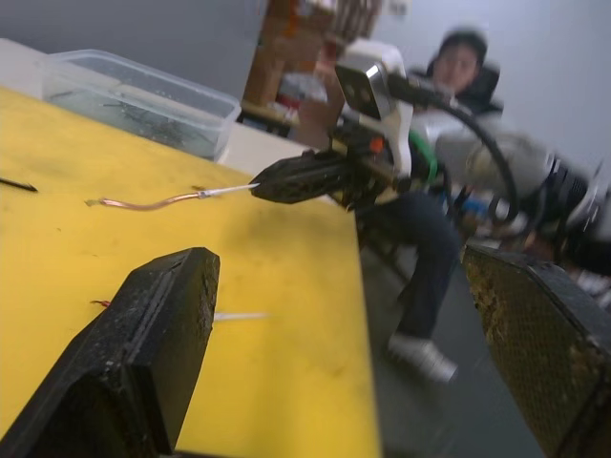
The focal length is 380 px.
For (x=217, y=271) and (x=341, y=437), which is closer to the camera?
(x=217, y=271)

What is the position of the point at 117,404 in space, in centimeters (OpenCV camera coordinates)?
(-2.9, 2.7, 5.7)

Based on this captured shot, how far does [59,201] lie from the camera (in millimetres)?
262

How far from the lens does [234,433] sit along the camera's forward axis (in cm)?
17.2

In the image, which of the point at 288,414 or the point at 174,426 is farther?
the point at 288,414

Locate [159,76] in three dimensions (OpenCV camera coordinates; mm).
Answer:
(-201, -208, 511)

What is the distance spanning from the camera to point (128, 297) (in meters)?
0.07

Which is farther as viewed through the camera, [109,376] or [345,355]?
[345,355]

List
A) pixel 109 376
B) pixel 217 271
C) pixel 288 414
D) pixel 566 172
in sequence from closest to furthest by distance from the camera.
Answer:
1. pixel 109 376
2. pixel 217 271
3. pixel 288 414
4. pixel 566 172

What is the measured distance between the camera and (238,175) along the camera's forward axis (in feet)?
1.36

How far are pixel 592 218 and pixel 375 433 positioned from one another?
244mm

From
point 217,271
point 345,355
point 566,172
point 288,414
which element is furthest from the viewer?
point 566,172

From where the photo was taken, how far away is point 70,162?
0.31 metres

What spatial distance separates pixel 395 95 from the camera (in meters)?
0.25

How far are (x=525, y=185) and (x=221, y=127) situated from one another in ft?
1.01

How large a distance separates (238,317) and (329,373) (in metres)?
0.07

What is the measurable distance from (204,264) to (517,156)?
312 mm

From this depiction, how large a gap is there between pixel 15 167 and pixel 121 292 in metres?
0.28

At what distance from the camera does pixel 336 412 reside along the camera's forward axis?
202 mm

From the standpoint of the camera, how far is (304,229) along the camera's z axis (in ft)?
1.19

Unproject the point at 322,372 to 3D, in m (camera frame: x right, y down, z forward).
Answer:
(0.009, 0.084, 0.221)

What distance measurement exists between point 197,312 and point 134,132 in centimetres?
39.7

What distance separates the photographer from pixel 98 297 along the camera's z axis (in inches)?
8.11
